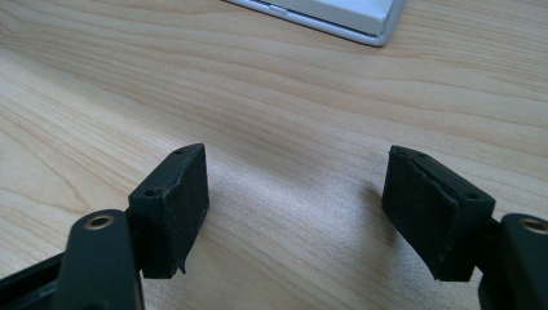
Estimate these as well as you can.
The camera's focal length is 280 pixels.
nearer to lens (the surface at x=147, y=220 / the surface at x=474, y=58): The surface at x=147, y=220
measured distance the surface at x=460, y=70 to the surface at x=260, y=51: 10.0 cm
distance from the surface at x=474, y=58 to the surface at x=260, y=87: 11.0 cm
